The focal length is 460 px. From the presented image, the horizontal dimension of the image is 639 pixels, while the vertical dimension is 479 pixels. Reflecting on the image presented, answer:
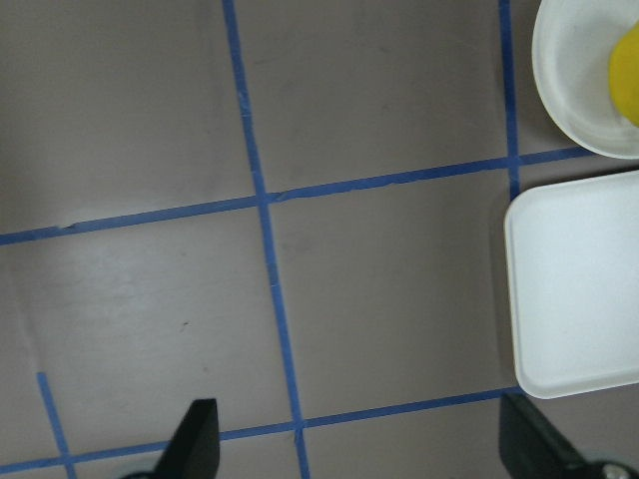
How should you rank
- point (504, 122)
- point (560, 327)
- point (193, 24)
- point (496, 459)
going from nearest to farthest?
point (193, 24) → point (504, 122) → point (560, 327) → point (496, 459)

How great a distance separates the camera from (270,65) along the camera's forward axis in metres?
0.406

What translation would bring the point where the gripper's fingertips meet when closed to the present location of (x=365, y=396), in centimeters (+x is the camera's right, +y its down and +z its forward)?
(3.4, 10.5, 31.9)

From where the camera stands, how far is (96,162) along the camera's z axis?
419 millimetres

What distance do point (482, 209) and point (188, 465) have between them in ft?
1.260

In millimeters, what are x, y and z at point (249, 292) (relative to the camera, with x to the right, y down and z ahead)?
(-70, 52, 451)

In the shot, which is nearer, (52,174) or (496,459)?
(52,174)

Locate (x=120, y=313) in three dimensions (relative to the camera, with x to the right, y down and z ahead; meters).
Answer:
(-0.195, 0.072, 0.451)

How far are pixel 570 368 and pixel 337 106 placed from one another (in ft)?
1.168

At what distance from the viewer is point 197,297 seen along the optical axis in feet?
1.476

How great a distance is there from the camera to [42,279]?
0.441 m

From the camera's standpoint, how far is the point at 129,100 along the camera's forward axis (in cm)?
40.8

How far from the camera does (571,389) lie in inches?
19.02

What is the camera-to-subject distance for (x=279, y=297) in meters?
0.453

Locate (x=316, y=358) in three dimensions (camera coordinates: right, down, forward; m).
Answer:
(-0.006, 0.120, 0.468)

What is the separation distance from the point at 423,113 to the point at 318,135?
97 mm

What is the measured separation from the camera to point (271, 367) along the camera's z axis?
18.46 inches

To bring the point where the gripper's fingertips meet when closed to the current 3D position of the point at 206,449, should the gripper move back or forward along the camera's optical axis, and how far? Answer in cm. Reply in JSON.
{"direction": "back", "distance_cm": 2.9}

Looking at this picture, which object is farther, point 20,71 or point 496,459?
point 496,459

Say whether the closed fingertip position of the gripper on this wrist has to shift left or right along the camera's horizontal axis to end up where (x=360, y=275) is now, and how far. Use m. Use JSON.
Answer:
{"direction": "right", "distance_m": 0.026}

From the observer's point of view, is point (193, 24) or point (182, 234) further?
point (182, 234)

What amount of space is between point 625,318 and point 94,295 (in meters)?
0.527

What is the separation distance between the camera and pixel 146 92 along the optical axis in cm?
40.7

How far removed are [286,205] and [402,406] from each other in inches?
9.57

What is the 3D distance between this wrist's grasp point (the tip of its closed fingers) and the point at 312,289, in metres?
0.293

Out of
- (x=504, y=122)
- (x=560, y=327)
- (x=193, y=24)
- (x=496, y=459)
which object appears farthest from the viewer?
(x=496, y=459)

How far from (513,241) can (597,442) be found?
0.254m
